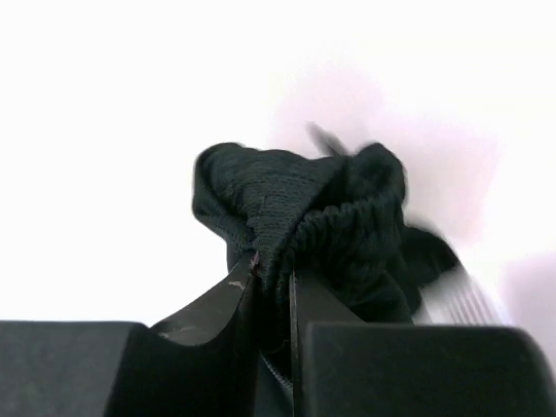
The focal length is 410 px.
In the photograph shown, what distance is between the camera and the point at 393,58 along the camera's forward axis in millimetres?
339

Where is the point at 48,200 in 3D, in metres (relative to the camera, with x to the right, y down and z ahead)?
(-0.228, -0.008, 0.407)

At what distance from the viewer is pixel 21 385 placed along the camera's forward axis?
0.105ft

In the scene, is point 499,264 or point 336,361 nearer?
point 336,361

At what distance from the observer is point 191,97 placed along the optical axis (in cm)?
37.6

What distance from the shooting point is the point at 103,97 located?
38.1cm

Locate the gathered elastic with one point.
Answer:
[310, 209]

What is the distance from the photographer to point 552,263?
0.344 meters

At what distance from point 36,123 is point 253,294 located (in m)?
0.381

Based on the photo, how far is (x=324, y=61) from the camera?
1.153 feet

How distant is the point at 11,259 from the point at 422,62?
447mm

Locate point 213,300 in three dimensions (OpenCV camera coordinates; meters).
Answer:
(-0.015, 0.021, 0.092)

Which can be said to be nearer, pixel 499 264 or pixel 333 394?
pixel 333 394

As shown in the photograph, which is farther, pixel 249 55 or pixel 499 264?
pixel 499 264

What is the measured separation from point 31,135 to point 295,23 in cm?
27.1

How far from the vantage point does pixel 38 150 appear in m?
0.393

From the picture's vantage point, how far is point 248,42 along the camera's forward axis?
1.169 ft

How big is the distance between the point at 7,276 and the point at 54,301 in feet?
0.176
